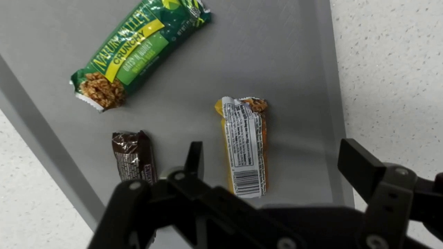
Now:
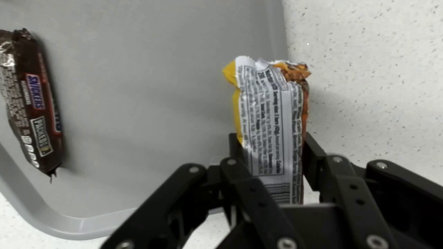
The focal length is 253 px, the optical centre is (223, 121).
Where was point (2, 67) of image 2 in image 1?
[129, 164]
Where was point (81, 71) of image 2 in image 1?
[178, 154]
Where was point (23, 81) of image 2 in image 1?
[142, 171]
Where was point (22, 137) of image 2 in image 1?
hidden
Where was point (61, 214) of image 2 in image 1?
out of view
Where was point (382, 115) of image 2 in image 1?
[422, 166]
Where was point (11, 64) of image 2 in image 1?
[136, 161]
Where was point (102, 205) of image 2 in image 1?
out of view
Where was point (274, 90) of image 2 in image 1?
moved
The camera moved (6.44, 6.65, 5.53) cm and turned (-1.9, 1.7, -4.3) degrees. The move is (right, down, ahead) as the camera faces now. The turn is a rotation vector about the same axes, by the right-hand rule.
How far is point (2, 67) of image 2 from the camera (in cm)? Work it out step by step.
In image 1: (129, 164)
Lens distortion: small
With the camera's turn undone = (129, 164) rotated by (1.9, -1.7, 4.3) degrees = (118, 148)
Shift in x = 118 - 2 = 116 px
Pixels from centre = 118 - 223 = -105 px
Depth = (focal length × move right - pixels from centre × move ahead) / shift = (253 × 6.44 - (-105) × 5.53) / 116 = (1629.32 - (-580.65)) / 116 = 2209.97 / 116 = 19.1 cm
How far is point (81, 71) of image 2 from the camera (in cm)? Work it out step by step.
In image 1: (178, 154)
Lens distortion: small
With the camera's turn undone = (178, 154) rotated by (1.9, -1.7, 4.3) degrees = (168, 142)
Shift in x = 168 - 81 = 87 px
Pixels from centre = 168 - 223 = -55 px
Depth = (focal length × move right - pixels from centre × move ahead) / shift = (253 × 6.44 - (-55) × 5.53) / 87 = (1629.32 - (-304.15)) / 87 = 1933.47 / 87 = 22.2 cm
